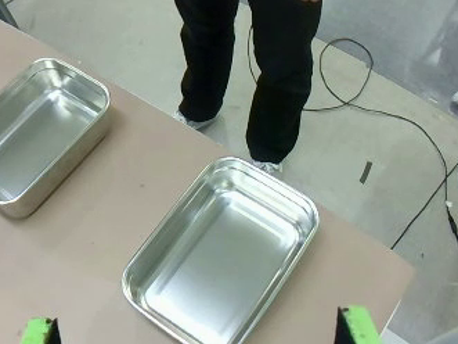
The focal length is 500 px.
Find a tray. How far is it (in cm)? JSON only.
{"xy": [213, 267], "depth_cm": 51.5}
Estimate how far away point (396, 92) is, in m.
1.730
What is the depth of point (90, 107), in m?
0.599
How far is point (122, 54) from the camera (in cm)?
190.9
